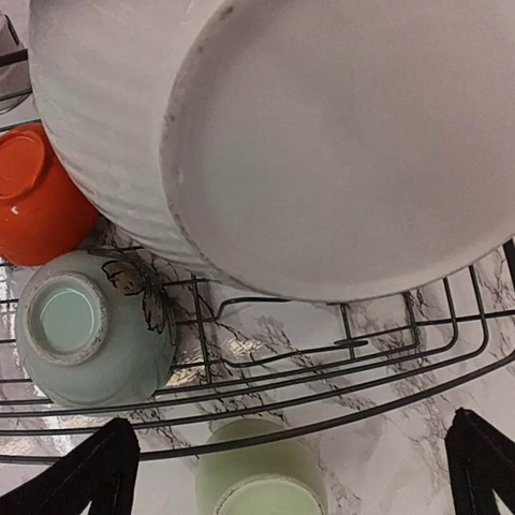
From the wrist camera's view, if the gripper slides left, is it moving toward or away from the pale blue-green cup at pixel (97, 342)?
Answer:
Toward.
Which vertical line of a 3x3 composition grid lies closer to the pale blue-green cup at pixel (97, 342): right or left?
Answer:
Left.
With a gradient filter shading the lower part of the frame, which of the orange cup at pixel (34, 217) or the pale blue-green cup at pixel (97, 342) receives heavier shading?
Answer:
The pale blue-green cup.
